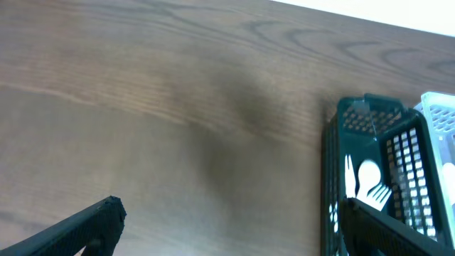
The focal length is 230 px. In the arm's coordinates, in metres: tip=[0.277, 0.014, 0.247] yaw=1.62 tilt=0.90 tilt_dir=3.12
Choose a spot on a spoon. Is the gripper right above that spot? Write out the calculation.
Spoon: at (368, 170)
Spot straight below the gripper: (213, 228)
Gap right in the picture ≈ 0.248 m
Gap up in the picture ≈ 0.086 m
Picture right, in the arm's axes = (cos(yaw), sin(yaw)) = (cos(1.62), sin(1.62)) = (-0.049, 0.999)
Picture up, in the arm's axes = (-sin(yaw), cos(yaw)) = (-0.999, -0.049)
Move = gap right · picture right + gap up · picture up = 0.248 · (-0.049, 0.999) + 0.086 · (-0.999, -0.049) = (-0.098, 0.244) m
New position = tip + move = (0.277, 0.014) + (-0.098, 0.244) = (0.179, 0.258) m
Distance to move = √((-0.098)² + 0.244²) = 0.263 m
Lined up (within 0.02 m)? 0.263 ≥ 0.02, so no
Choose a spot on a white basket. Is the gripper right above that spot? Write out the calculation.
White basket: at (436, 107)
Spot straight below the gripper: (213, 228)
Gap right in the picture ≈ 0.349 m
Gap up in the picture ≈ 0.177 m
Picture right, in the arm's axes = (cos(yaw), sin(yaw)) = (cos(1.62), sin(1.62)) = (-0.049, 0.999)
Picture up, in the arm's axes = (-sin(yaw), cos(yaw)) = (-0.999, -0.049)
Move = gap right · picture right + gap up · picture up = 0.349 · (-0.049, 0.999) + 0.177 · (-0.999, -0.049) = (-0.194, 0.340) m
New position = tip + move = (0.277, 0.014) + (-0.194, 0.340) = (0.083, 0.354) m
Distance to move = √((-0.194)² + 0.340²) = 0.391 m
Lined up (within 0.02 m)? 0.391 ≥ 0.02, so no
